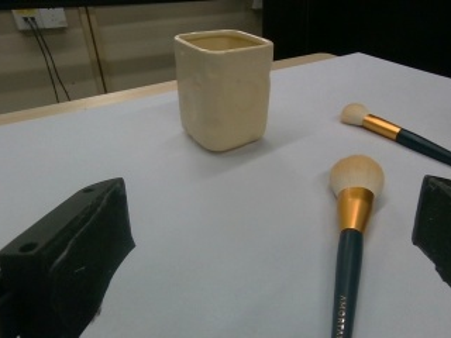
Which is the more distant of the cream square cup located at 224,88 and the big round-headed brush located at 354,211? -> The cream square cup is the more distant one.
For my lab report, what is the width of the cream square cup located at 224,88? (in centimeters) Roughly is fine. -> Approximately 10 cm.
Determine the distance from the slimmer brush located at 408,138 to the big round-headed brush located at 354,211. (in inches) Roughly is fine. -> I get 7 in.
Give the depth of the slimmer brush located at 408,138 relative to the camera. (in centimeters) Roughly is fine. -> That's 35 cm.
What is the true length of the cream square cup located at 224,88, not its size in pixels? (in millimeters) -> Maybe 138 mm.
